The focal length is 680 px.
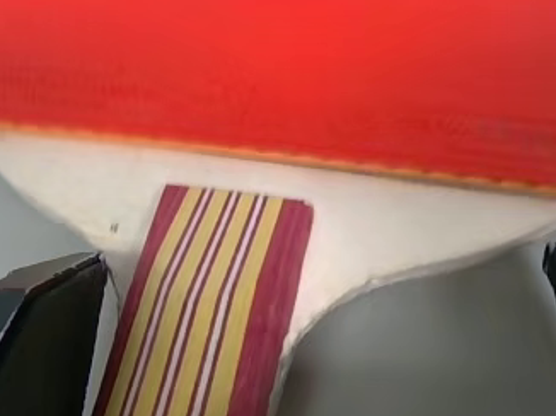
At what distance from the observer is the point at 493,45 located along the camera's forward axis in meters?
0.11

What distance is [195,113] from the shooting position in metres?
0.11

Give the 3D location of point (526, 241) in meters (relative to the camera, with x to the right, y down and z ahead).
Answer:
(0.035, 0.005, 0.097)

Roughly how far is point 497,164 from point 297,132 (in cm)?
3.0

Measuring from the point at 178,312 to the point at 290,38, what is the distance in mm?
51

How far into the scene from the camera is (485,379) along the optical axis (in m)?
0.11

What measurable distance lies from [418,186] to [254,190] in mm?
24

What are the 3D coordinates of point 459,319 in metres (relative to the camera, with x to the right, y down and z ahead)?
(0.030, 0.018, 0.112)

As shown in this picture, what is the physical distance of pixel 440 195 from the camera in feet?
0.32

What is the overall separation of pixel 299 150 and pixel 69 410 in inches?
1.95

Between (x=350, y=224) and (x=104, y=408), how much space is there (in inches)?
1.69

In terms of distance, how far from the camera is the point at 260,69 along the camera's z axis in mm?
112

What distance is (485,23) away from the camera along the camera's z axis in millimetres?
109

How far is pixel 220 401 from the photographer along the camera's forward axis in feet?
0.29

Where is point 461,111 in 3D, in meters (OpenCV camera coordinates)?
(0.028, -0.015, 0.103)

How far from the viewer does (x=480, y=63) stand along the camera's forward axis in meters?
0.11

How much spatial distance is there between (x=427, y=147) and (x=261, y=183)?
25mm

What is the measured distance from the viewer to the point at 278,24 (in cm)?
11.5
